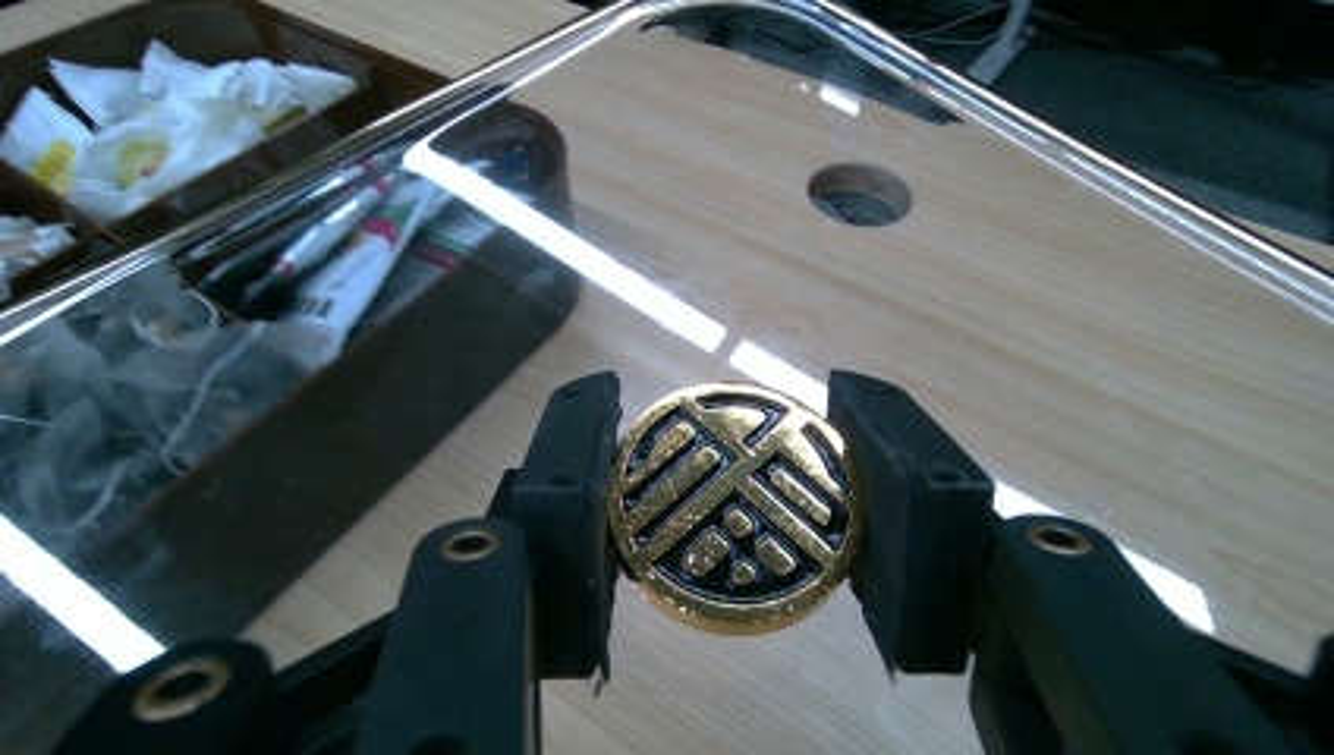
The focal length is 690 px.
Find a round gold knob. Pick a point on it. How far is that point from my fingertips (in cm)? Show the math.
Where the fingertips would meet: pixel (720, 417), depth ≈ 11.2 cm
Round gold knob: pixel (734, 511), depth ≈ 8.7 cm
Ahead = object depth − fingertip depth = 8.7 − 11.2 = -2.5 cm
Right of the fingertips ≈ 0.0 cm
Down from the fingertips ≈ 1.0 cm
Straight-line distance = √(ahead² + right² + down²) = √((-2.5)² + 0.0² + 1.0²) = 2.7 cm
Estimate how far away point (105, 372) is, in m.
0.193
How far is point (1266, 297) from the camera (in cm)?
29.0
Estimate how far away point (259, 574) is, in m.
0.197
